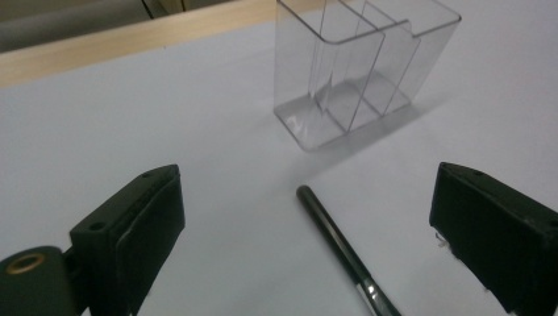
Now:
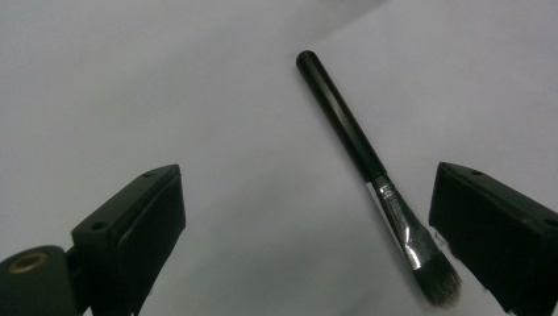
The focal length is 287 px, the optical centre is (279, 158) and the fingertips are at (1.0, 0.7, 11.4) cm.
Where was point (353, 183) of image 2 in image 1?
[346, 287]
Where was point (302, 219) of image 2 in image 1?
out of view
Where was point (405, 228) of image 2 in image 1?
out of view
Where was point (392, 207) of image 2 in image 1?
[380, 305]
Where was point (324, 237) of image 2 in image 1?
out of view
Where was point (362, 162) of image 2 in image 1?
[351, 266]
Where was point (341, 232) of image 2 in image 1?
out of view
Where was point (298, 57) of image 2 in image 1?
[297, 190]
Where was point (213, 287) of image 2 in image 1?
out of view
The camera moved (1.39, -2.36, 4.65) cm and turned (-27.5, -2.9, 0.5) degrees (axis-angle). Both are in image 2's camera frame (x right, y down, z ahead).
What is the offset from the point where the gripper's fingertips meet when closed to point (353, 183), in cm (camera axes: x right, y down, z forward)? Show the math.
In image 1: (346, 287)
Lens distortion: small
Corrected for the turn = (346, 287) rotated by (27.5, 2.9, -0.5) degrees = (356, 141)
Shift in y = 141 − 183 = -42 px
Pixels from centre = 141 − 158 = -17 px
Depth = (focal length × move down − pixels from centre × move ahead) / shift = (287 × (-2.36) − (-17) × 4.65) / (-42) = (-677.32 − (-79.05)) / (-42) = -598.27 / (-42) = 14.2 cm
Right of the camera = (x − centre x) × depth / focal length = (353 − 279) × 14.2 / 287 = 3.7 cm
Down from the camera = (y − centre y) × depth / focal length = (183 − 158) × 14.2 / 287 = 1.2 cm
From the fingertips = (right, down, depth) − fingertips = (3.7, 1.2, 14.2) − (1.0, 0.7, 11.4) = (2.7, 0.5, 2.8) cm
Between the fingers? no
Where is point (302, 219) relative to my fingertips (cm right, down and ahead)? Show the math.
In image 1: out of view, so can't triangulate
Estimated depth ≈ 14.5 cm
Right of the camera = (x − centre x) × depth / focal length = (302 − 279) × 14.5 / 287 = 1.2 cm
Down from the camera = (y − centre y) × depth / focal length = (219 − 158) × 14.5 / 287 = 3.1 cm
From the fingertips = (right, down, depth) − fingertips = (1.2, 3.1, 14.5) − (1.0, 0.7, 11.4) = (0.2, 2.4, 3.1) cm
Between the fingers? no
